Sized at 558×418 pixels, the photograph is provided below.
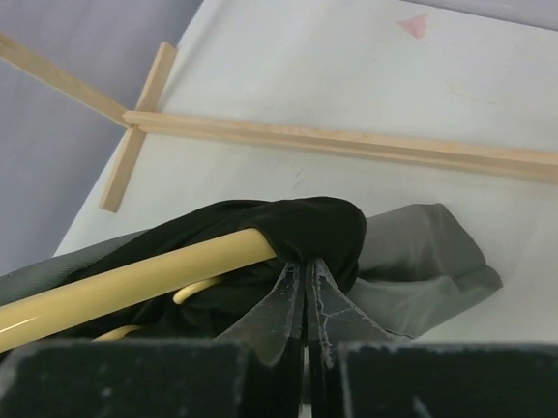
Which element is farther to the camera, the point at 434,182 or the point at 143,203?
the point at 143,203

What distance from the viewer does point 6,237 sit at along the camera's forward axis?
666 mm

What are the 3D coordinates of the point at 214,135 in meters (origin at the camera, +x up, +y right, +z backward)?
(0.096, -0.083, -0.556)

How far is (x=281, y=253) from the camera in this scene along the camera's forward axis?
138 millimetres

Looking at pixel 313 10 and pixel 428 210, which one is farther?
pixel 313 10

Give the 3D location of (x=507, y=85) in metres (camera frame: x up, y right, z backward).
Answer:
(0.124, 0.228, -0.401)

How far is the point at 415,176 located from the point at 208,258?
1.093ft

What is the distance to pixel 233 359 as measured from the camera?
0.111 ft

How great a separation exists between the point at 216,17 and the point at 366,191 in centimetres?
39.1

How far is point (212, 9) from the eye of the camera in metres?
0.662

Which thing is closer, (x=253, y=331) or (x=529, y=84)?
(x=253, y=331)

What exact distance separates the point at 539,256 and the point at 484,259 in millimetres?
44

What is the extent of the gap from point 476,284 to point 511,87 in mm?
204

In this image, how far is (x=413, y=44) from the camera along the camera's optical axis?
467mm

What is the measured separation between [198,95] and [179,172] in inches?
4.72

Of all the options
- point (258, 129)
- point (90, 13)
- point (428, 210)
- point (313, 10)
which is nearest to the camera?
point (428, 210)

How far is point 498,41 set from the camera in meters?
0.417

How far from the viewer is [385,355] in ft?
0.107

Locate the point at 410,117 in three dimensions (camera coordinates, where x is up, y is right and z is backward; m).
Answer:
(0.099, 0.143, -0.444)

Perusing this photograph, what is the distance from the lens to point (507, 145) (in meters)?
0.385

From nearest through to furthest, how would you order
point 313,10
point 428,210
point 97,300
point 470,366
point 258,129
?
point 470,366 → point 97,300 → point 428,210 → point 258,129 → point 313,10

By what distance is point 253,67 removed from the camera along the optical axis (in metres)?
0.582

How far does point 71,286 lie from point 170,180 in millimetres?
480
